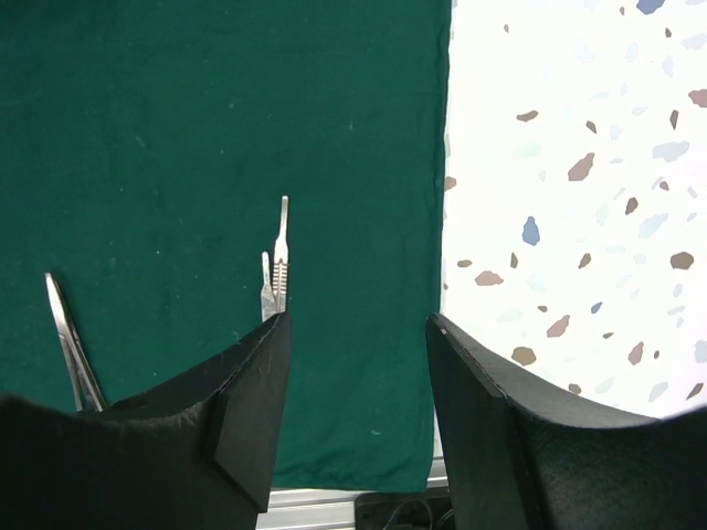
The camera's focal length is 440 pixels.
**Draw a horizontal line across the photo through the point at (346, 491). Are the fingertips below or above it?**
In the photo, the fingertips are above the point at (346, 491).

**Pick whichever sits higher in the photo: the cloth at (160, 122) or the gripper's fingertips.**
The cloth at (160, 122) is higher in the photo.

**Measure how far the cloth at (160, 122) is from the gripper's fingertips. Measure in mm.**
My estimate: 194 mm.

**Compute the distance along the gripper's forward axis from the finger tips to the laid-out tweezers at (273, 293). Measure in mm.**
That'd be 99 mm.

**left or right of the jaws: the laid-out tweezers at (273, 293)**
Left, I think.

